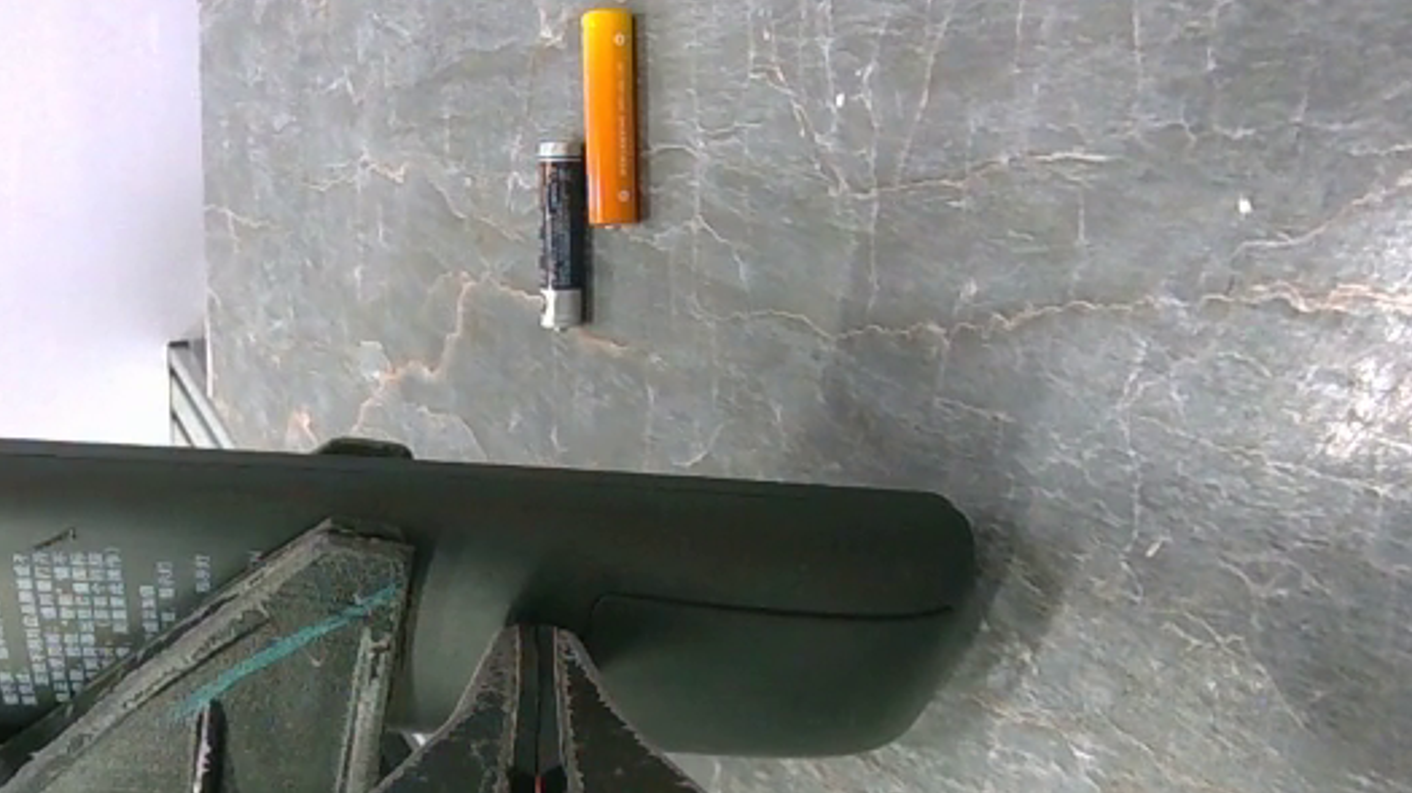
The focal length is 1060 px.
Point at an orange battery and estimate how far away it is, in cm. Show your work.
Location: (606, 28)
Edges: (606, 9), (613, 224)
Apparent size = √((613 − 606)² + (224 − 9)²) = 215 px
True size ≈ 4.2 cm
Depth = focal length × true size / apparent size = 1060 × 4.2 / 215 = 20.7 cm
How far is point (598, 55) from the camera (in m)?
0.214
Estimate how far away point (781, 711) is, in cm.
15.5
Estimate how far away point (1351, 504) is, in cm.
12.1
